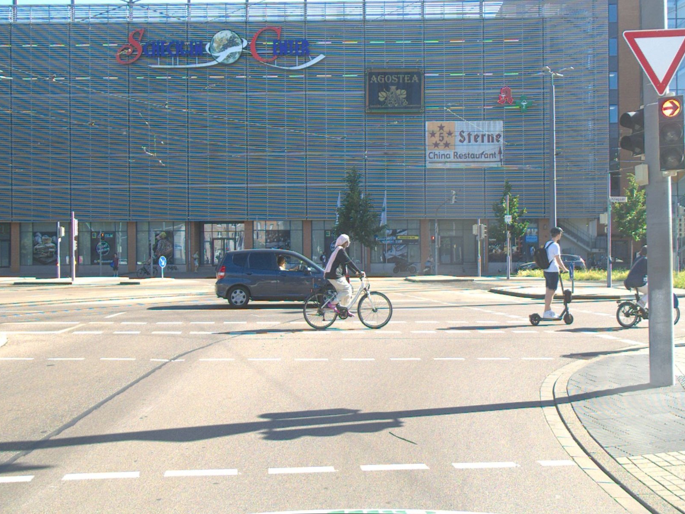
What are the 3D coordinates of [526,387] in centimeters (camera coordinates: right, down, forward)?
(217, 147, 814)

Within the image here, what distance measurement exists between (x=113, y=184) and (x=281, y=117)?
16.3m

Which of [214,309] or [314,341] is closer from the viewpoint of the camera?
[314,341]

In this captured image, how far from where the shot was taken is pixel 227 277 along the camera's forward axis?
1831cm

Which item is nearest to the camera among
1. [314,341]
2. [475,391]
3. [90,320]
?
[475,391]

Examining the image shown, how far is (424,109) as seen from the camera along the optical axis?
62156 mm

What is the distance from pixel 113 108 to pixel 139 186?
7.37 meters

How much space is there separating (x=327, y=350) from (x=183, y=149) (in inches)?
2170

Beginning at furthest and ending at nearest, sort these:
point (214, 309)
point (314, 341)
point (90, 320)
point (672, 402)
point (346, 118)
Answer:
point (346, 118) > point (214, 309) > point (90, 320) > point (314, 341) > point (672, 402)

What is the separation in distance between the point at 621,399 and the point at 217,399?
4.26 meters

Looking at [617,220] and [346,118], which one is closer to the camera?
[617,220]

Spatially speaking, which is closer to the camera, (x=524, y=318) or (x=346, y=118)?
(x=524, y=318)

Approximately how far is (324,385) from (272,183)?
5560 centimetres

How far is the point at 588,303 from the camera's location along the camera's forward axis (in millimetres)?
20270

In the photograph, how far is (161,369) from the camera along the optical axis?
30.2ft

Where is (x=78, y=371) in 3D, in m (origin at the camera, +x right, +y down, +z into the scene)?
(-3.36, 1.38, 8.82)

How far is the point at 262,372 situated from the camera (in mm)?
8887

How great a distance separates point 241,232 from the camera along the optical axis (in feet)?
215

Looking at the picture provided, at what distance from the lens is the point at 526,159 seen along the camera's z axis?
62.5 m

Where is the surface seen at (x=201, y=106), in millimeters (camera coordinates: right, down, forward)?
(-12792, -13041, 62794)

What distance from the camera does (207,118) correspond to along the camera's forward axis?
6277cm

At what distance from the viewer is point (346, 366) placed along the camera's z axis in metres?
9.45

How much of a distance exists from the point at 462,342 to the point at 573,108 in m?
57.4
